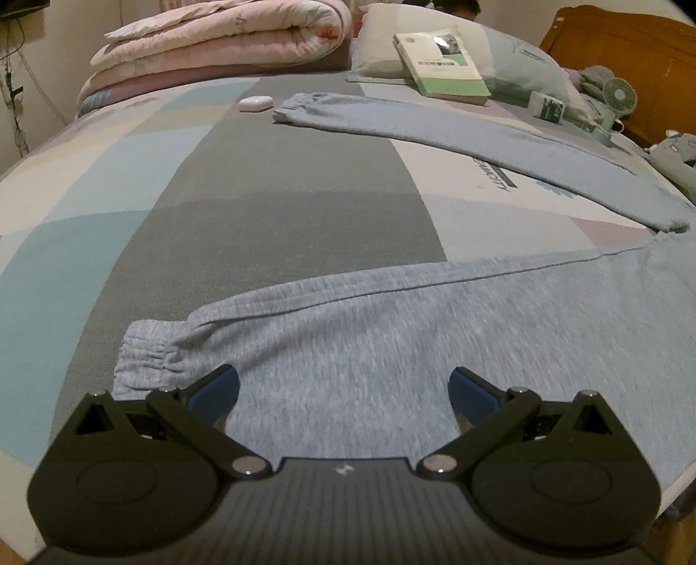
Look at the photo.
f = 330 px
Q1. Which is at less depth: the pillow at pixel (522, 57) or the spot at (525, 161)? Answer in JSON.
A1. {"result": "spot at (525, 161)"}

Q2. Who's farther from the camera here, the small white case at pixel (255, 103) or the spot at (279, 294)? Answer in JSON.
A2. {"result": "small white case at pixel (255, 103)"}

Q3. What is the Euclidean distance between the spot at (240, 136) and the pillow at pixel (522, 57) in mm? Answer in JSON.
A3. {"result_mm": 794}

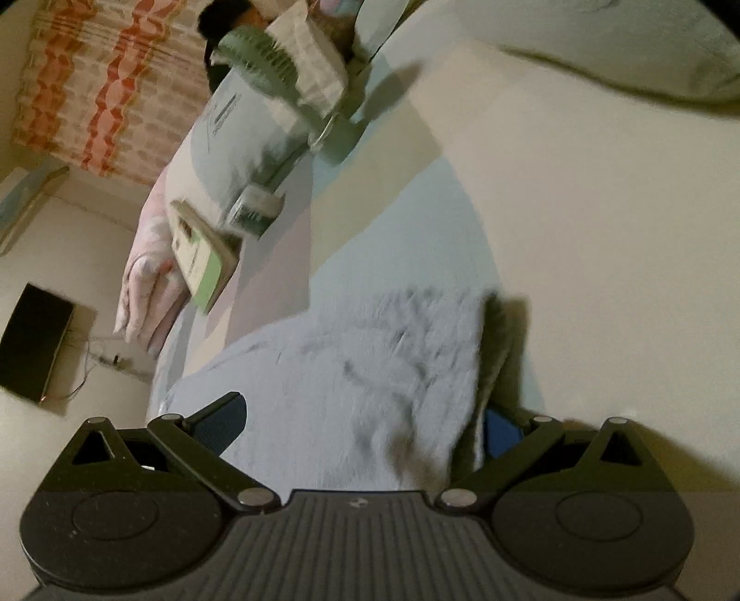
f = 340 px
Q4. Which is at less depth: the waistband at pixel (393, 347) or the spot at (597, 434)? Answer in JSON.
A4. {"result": "spot at (597, 434)"}

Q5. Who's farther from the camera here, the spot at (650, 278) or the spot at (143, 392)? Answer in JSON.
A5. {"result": "spot at (143, 392)"}

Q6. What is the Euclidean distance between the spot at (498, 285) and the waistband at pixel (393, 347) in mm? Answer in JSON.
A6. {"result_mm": 63}

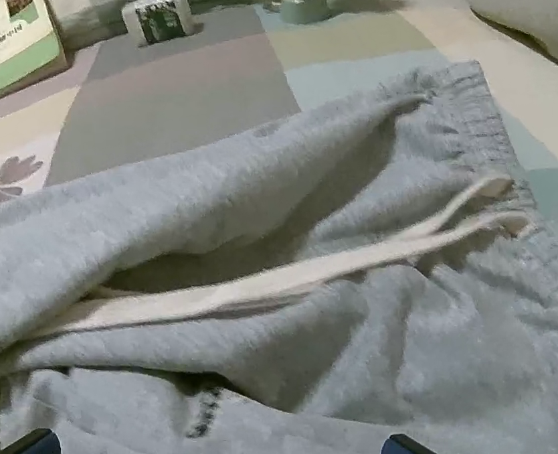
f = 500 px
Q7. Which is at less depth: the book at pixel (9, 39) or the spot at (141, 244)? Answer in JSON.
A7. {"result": "spot at (141, 244)"}

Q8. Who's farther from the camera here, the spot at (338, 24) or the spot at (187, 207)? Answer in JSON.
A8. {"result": "spot at (338, 24)"}

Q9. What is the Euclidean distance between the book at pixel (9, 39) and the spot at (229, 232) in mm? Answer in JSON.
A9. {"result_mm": 673}

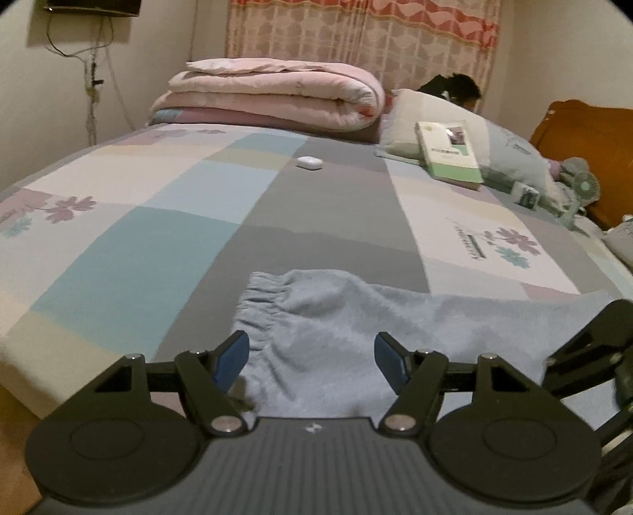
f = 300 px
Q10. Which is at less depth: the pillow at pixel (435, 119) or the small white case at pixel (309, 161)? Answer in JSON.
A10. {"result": "small white case"}

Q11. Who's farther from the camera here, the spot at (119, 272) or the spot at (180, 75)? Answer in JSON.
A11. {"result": "spot at (180, 75)"}

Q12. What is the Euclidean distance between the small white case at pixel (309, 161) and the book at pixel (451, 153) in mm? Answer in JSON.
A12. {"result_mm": 465}

